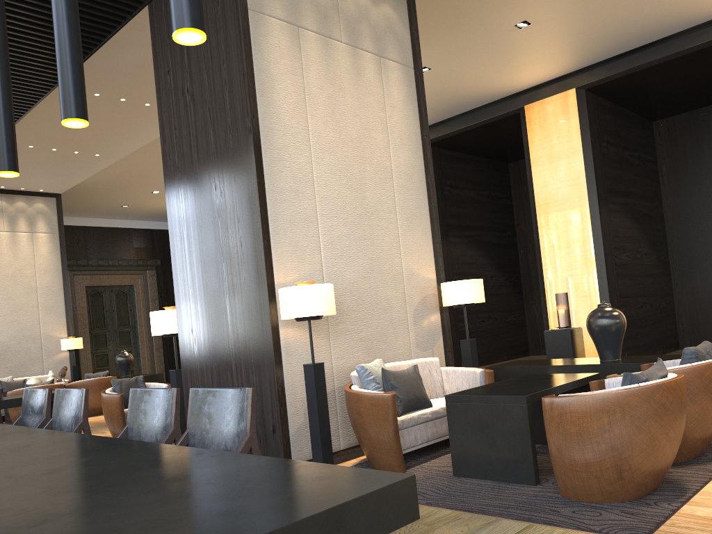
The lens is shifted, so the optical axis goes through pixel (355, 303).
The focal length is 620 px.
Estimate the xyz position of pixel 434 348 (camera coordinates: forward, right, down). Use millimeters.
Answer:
(5642, 723, 415)

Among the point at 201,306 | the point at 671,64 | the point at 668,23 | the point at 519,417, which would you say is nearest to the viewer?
the point at 519,417

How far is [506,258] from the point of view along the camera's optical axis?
41.7 ft

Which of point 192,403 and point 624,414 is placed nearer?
point 192,403

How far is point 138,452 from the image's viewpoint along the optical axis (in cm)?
192

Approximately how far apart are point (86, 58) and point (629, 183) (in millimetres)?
8117

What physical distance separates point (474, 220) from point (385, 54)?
22.3 ft

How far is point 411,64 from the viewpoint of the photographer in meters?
5.82

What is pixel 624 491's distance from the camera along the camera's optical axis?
3057mm

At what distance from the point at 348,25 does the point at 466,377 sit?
3.14m

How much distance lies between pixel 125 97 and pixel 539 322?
352 inches

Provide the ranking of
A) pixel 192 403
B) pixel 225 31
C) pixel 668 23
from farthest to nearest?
pixel 668 23
pixel 225 31
pixel 192 403

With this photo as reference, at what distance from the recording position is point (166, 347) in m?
16.7

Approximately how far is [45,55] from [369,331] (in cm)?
419

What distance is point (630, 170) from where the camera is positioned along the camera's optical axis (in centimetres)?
1009

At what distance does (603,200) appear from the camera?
913 cm

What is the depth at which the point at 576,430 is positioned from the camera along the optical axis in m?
3.06

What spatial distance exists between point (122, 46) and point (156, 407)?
4.98 meters

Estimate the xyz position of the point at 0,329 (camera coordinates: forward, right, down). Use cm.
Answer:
(1113, -643, 47)

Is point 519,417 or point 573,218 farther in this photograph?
point 573,218

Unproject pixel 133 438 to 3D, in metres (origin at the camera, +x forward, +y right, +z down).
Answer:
(3.03, -1.10, 0.66)

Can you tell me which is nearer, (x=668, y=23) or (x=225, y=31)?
(x=225, y=31)

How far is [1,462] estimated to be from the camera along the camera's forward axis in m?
2.00
